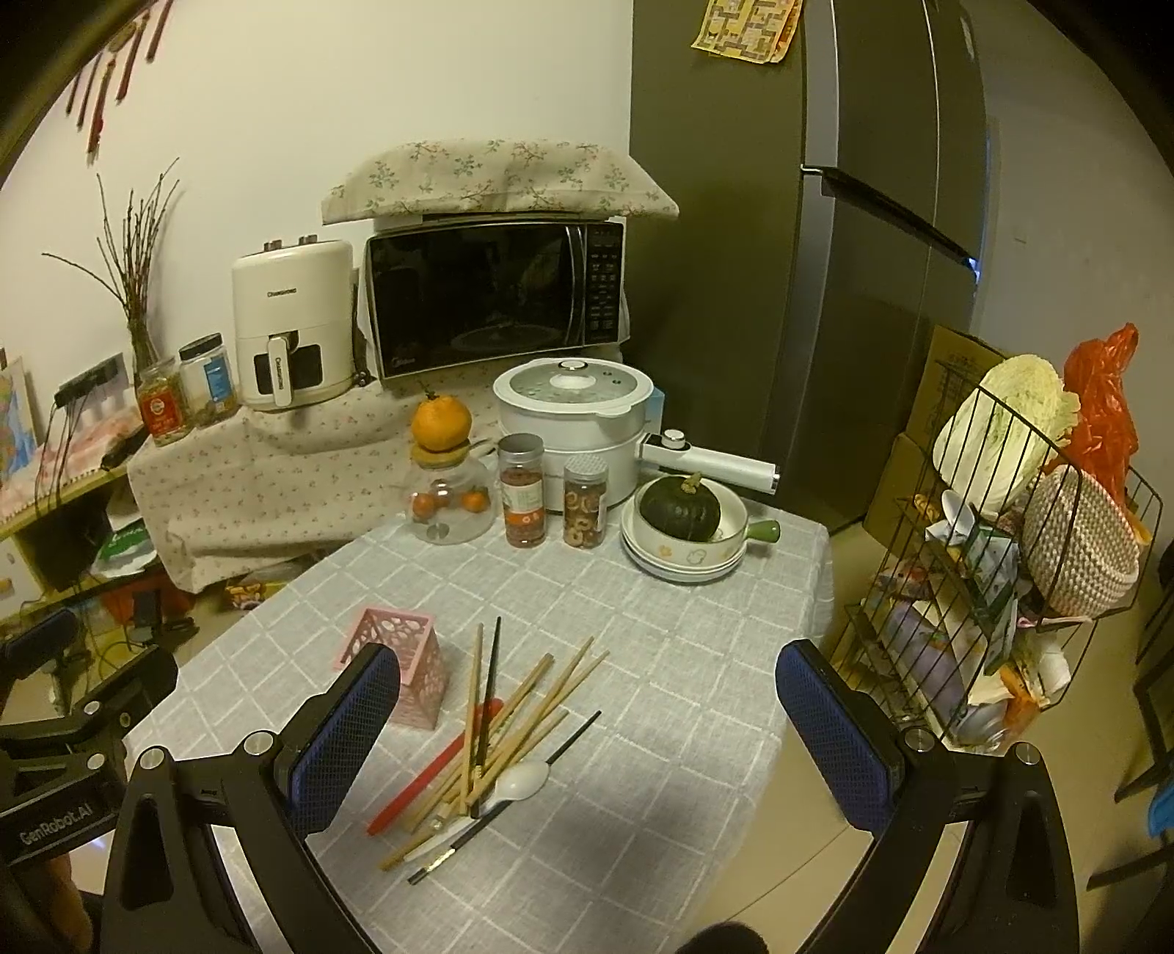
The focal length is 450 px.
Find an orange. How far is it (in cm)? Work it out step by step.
Pixel: (442, 422)
Opposite edges: (432, 451), (451, 395)
Apparent size = √((451 − 432)² + (451 − 395)²) = 59 px
True size ≈ 7.7 cm
Distance = focal length × true size ÷ apparent size = 450 × 7.7 ÷ 59 = 58.7 cm
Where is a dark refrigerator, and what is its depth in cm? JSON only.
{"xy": [825, 177], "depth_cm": 48.4}
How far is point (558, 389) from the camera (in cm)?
63.6
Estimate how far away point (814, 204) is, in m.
0.524
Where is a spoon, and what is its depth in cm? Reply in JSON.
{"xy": [523, 780], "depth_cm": 35.5}
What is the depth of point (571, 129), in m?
0.791
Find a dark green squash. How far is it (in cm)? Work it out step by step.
Pixel: (682, 508)
Opposite edges: (639, 507), (720, 507)
Apparent size = 720 − 639 = 81 px
True size ≈ 10.1 cm
Distance = focal length × true size ÷ apparent size = 450 × 10.1 ÷ 81 = 56.1 cm
